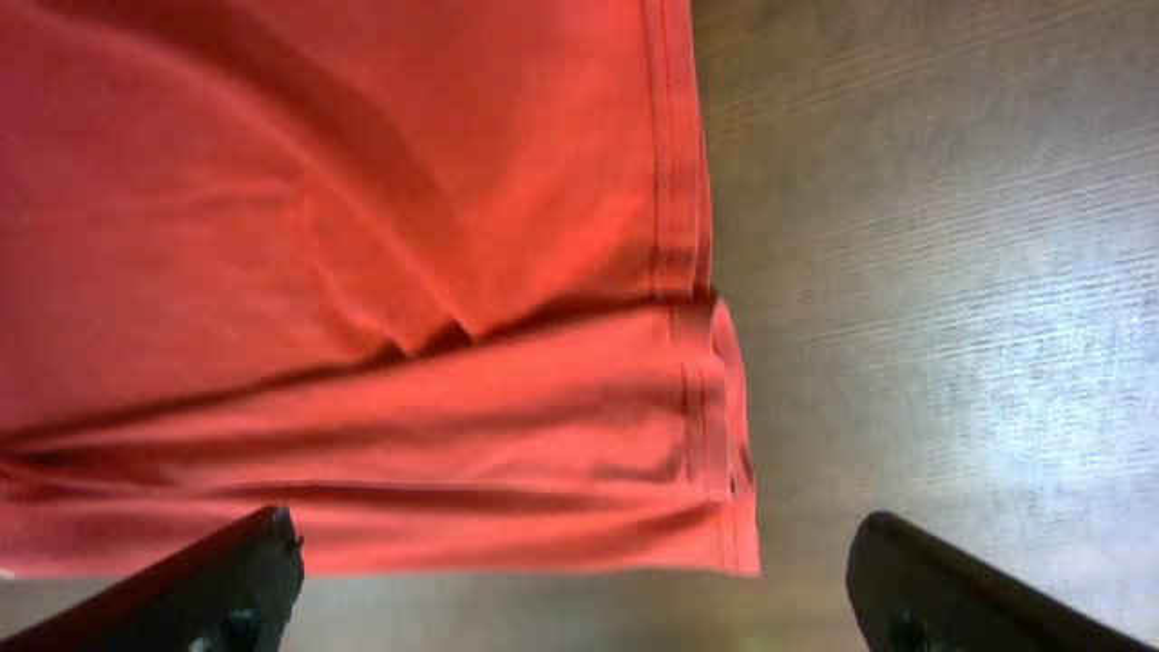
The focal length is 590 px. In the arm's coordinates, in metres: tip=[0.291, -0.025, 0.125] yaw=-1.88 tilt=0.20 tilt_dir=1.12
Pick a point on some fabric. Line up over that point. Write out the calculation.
Fabric: at (364, 317)
Spot straight below the gripper: (649, 276)
Error right in the image ~ -0.121 m
Error up in the image ~ -0.028 m
Image right, in the arm's axes = (cos(yaw), sin(yaw)) = (cos(-1.88), sin(-1.88)) = (-0.304, -0.953)
Image up, in the arm's axes = (-sin(yaw), cos(yaw)) = (0.953, -0.304)
Move = error right * image right + error up * image up = -0.121 * (-0.304, -0.953) + (-0.028) * (0.953, -0.304) = (0.010, 0.124) m
Target = tip + move = (0.291, -0.025) + (0.010, 0.124) = (0.301, 0.099) m
Length of the move = sqrt(0.010**2 + 0.124**2) = 0.124 m
Lined up already (within 0.02 m)? 0.124 >= 0.02, so no
